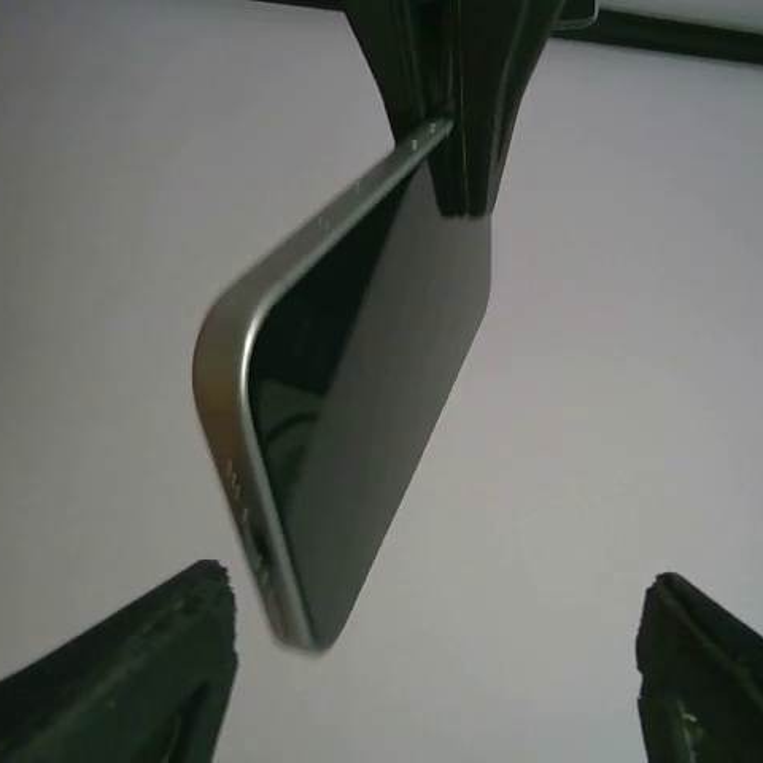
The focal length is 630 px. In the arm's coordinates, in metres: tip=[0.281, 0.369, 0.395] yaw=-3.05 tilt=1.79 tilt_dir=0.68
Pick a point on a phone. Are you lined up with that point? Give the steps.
Phone: pixel (328, 361)
Where the gripper would land if lowered vertically: (293, 600)
Gap right in the picture ≈ -0.001 m
Gap up in the picture ≈ -0.036 m, after correcting for the viewing angle (in raw pixels, the point is above the landing spot)
Picture right, in the arm's axes = (cos(yaw), sin(yaw)) = (cos(-3.05), sin(-3.05)) = (-0.996, -0.091)
Picture up, in the arm's axes = (-sin(yaw), cos(yaw)) = (0.091, -0.996)
Move = gap right × picture right + gap up × picture up = -0.001 × (-0.996, -0.091) + (-0.036) × (0.091, -0.996) = (-0.002, 0.036) m
Goal = tip + move = (0.281, 0.369) + (-0.002, 0.036) = (0.279, 0.405) m
Length of the move = √((-0.002)² + 0.036²) = 0.036 m
Lined up (within 0.02 m)? 0.036 ≥ 0.02, so no
